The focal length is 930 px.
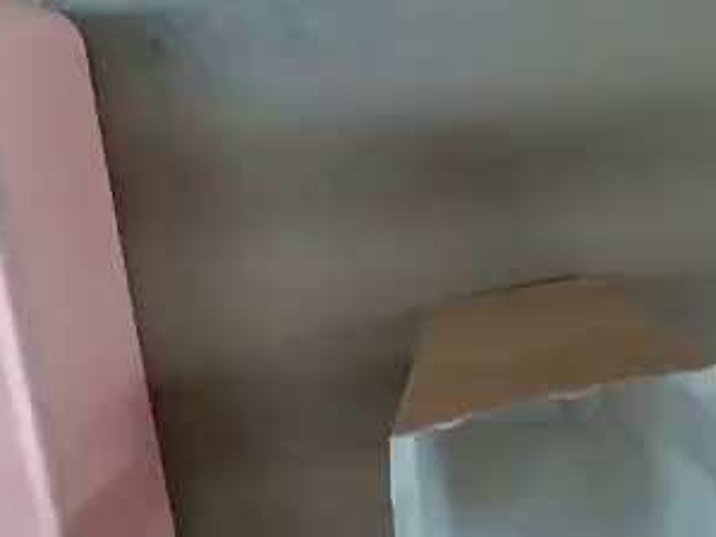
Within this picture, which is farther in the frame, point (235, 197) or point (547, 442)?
point (235, 197)

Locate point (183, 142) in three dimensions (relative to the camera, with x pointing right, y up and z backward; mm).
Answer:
(-53, 39, -295)

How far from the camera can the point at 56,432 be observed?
22.5 centimetres

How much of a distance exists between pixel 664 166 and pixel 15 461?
0.235m

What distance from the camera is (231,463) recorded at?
0.321m

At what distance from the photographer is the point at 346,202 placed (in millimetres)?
296

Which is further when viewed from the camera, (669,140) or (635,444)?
(669,140)

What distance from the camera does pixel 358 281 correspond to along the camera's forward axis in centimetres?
30.3

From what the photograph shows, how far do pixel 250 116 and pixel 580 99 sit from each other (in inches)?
4.03

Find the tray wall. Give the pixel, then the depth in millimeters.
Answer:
(44, 243), 234 millimeters

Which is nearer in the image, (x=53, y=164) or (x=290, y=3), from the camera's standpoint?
(x=53, y=164)

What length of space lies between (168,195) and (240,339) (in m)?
0.051

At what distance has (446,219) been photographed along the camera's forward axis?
0.295 metres

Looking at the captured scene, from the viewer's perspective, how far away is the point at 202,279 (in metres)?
0.306

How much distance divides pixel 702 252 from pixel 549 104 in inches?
2.78

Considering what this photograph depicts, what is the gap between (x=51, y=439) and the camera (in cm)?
22.1

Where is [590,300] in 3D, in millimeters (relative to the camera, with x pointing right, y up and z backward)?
(67, -9, -261)

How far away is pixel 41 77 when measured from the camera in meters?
0.247
